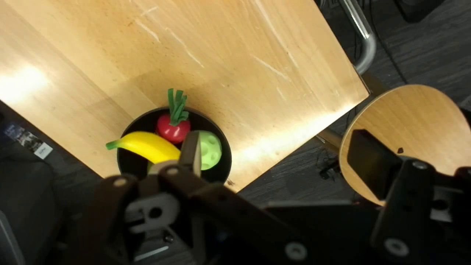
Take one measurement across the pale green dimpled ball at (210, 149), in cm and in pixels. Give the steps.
Real size ≈ 5.5 cm
Edge pixels: (209, 132), (212, 167)
Apparent size = √((212 - 209)² + (167 - 132)²) = 35 px
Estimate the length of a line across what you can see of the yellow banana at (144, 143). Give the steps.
Real size ≈ 3.4 cm
Edge pixels: (141, 155), (148, 132)
Apparent size = √((148 - 141)² + (155 - 132)²) = 24 px
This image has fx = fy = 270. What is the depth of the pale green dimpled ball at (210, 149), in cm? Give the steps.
Distance from the camera = focal length · real size / apparent size = 270 · 5.5 / 35 = 42.4 cm
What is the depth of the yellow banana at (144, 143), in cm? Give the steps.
Distance from the camera = focal length · real size / apparent size = 270 · 3.4 / 24 = 38.2 cm
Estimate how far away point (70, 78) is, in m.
0.413
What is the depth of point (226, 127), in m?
0.466
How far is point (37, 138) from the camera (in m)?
1.312
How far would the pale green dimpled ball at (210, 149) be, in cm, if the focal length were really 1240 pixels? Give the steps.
Distance from the camera = focal length · real size / apparent size = 1240 · 5.5 / 35 = 194.9 cm
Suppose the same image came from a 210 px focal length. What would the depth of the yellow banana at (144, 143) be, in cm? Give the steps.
Distance from the camera = focal length · real size / apparent size = 210 · 3.4 / 24 = 29.8 cm
